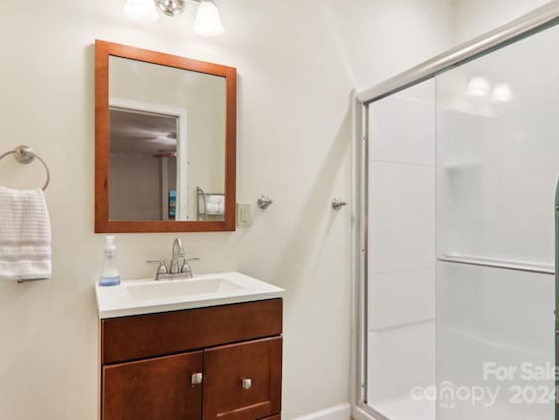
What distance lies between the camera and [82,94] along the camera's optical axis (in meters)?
1.37

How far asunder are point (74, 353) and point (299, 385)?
1.06m

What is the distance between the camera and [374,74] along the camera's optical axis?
2.13m

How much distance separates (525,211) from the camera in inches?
58.4

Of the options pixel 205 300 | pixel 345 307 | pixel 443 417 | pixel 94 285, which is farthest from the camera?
pixel 345 307

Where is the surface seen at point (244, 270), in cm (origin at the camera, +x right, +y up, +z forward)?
(-17, -29, 171)

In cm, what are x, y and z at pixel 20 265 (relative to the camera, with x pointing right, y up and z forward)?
(-85, -18, 117)

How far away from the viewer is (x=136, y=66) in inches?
57.3

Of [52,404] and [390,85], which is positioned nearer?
[52,404]

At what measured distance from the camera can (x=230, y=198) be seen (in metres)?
1.65

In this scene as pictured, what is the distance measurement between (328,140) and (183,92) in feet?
2.61

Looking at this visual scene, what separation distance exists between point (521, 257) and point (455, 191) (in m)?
0.37

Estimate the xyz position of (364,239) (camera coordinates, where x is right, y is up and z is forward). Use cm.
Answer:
(46, -16, 197)

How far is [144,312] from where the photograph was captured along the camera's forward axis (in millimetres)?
1076

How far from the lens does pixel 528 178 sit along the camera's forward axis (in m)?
1.48

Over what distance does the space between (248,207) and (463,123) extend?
3.38 ft

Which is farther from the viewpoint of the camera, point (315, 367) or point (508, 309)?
point (315, 367)

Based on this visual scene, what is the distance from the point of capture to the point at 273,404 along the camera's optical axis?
4.24 feet

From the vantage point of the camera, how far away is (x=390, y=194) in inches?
80.8

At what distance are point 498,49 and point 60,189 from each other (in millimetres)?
1726

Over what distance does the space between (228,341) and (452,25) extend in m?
2.56

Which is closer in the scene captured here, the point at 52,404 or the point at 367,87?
the point at 52,404

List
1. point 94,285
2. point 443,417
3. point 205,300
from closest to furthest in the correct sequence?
1. point 205,300
2. point 94,285
3. point 443,417
